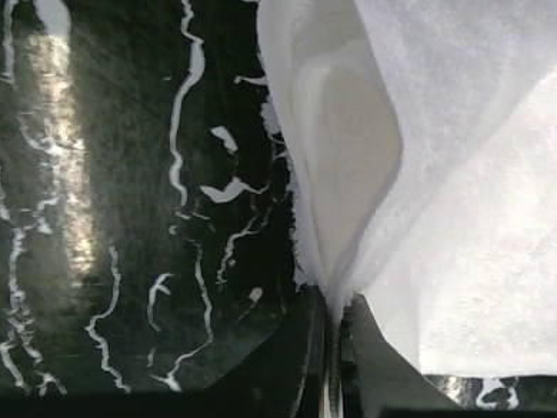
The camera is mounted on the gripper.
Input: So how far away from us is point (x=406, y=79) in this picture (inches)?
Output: 6.6 in
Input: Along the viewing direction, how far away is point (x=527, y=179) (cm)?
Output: 21.5 cm
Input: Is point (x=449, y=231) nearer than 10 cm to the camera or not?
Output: No
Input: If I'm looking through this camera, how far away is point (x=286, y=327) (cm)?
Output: 11.2 cm
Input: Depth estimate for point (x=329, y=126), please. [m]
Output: 0.169 m
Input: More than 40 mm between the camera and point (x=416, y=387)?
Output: Yes
